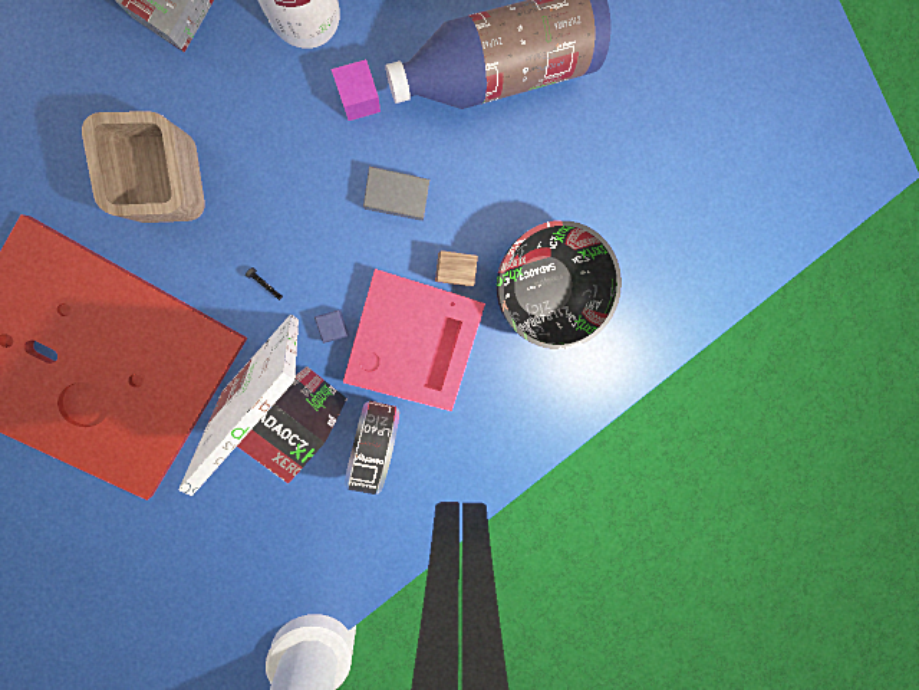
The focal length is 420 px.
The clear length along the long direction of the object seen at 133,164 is 0.064 m.
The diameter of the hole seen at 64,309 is 0.012 m.
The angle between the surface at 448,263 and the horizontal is 1°.
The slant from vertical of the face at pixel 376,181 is 90°.
